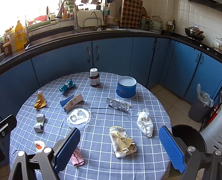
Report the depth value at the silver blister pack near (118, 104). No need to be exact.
Approximately 33cm.
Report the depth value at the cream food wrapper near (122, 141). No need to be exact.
Approximately 23cm.
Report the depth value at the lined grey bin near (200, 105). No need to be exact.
Approximately 86cm.
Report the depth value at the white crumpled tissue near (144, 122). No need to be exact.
Approximately 28cm.
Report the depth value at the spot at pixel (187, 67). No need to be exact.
Approximately 107cm.
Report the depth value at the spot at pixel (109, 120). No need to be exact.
Approximately 32cm.
